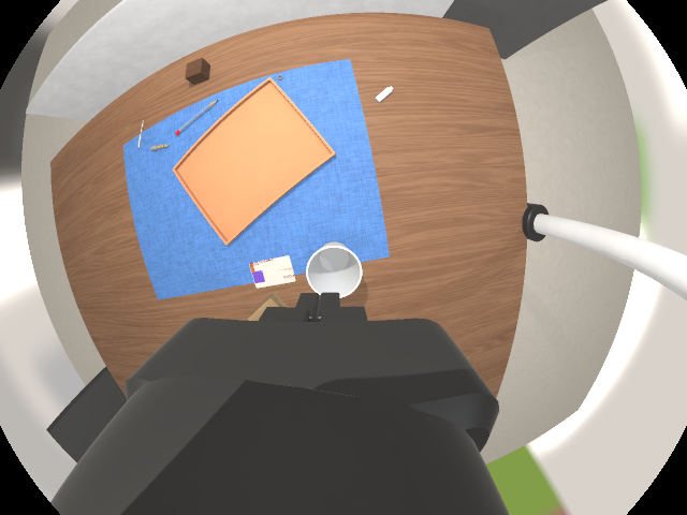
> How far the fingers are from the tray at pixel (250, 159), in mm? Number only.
380
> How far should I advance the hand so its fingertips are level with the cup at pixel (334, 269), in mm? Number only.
326
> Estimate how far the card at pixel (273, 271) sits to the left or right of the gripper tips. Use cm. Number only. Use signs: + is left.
12.0
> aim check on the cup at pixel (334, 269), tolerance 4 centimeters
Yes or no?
no
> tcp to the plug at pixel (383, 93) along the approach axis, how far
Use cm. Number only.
31.6
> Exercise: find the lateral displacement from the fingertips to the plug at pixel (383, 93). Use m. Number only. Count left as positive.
-0.093
